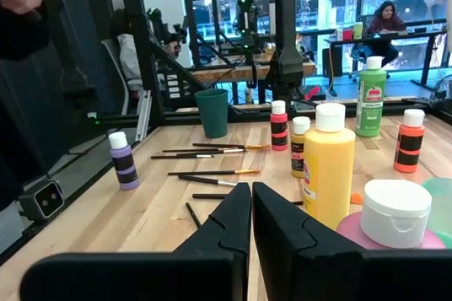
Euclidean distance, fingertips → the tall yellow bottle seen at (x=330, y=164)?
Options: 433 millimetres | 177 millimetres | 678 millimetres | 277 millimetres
177 millimetres
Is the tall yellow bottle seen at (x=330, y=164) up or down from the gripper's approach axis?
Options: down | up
down
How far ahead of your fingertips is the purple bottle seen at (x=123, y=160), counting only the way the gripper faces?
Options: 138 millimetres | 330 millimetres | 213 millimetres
330 millimetres
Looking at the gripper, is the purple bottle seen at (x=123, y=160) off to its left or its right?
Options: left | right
left
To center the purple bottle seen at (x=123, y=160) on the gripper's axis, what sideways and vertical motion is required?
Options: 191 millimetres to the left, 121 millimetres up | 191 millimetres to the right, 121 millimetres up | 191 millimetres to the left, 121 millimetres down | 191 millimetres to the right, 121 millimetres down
191 millimetres to the left, 121 millimetres down
